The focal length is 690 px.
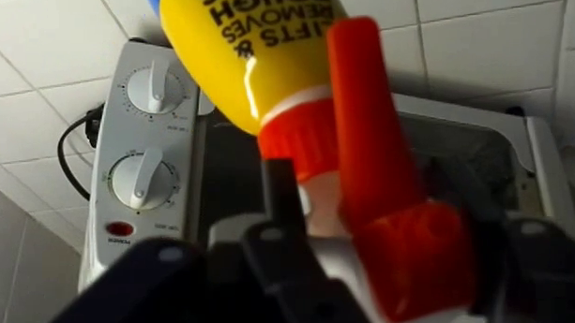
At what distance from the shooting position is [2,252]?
0.75 meters

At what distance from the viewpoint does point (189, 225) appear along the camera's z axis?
0.45 meters

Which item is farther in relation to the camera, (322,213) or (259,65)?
(259,65)

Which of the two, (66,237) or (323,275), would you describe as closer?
(323,275)

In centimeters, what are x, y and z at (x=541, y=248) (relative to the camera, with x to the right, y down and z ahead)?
(4.4, 1.5, 12.5)

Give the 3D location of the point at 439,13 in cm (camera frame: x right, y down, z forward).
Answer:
(11.2, -11.0, 51.3)

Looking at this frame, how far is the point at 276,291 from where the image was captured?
0.10 m

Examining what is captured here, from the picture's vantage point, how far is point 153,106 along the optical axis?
470mm

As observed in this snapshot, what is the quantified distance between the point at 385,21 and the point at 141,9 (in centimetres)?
18.4

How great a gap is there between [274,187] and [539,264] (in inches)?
2.21

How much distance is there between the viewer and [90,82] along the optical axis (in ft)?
1.90

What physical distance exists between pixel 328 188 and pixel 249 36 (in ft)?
0.16

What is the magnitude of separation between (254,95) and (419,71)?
415 mm

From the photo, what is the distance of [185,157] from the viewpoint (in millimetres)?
468

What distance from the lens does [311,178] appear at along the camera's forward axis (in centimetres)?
16.5

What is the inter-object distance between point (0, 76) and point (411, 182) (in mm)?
511

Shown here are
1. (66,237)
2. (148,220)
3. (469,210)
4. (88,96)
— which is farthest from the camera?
(66,237)

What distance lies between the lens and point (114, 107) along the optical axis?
0.47 meters

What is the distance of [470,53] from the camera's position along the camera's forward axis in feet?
1.82

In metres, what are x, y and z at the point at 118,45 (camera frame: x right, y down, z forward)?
(-0.135, -0.093, 0.539)

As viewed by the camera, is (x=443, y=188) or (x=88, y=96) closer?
(x=443, y=188)

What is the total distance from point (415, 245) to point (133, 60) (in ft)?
1.29

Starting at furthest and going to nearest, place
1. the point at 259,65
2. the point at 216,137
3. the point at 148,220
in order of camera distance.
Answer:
the point at 216,137 → the point at 148,220 → the point at 259,65
